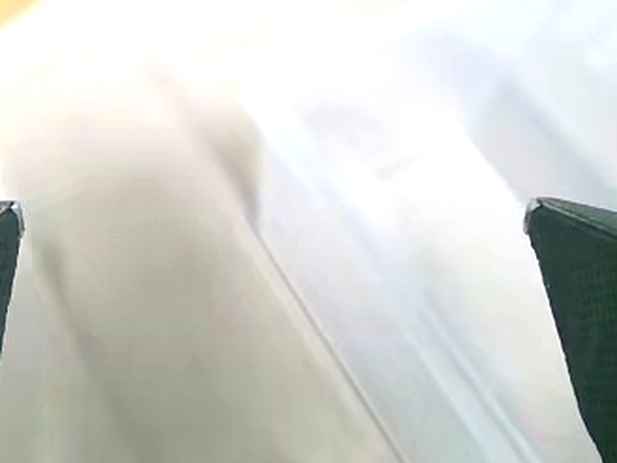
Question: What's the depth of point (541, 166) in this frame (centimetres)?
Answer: 18.5

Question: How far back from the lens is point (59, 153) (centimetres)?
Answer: 15.9

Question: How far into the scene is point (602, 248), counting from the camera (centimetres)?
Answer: 9.0

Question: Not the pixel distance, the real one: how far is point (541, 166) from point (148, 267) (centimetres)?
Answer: 9.8

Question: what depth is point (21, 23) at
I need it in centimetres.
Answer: 17.7

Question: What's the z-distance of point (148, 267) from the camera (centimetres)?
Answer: 15.0

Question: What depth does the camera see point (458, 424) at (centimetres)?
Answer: 14.5

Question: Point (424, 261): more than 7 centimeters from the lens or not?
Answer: yep

